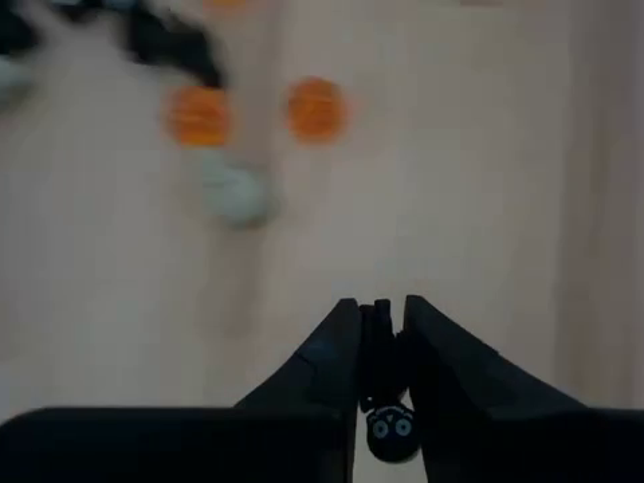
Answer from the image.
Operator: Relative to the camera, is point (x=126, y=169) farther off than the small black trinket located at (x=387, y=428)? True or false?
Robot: True
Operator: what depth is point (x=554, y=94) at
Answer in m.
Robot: 0.165 m
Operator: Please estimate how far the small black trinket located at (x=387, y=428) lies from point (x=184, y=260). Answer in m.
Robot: 0.106 m
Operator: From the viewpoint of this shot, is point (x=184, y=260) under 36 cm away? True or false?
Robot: True
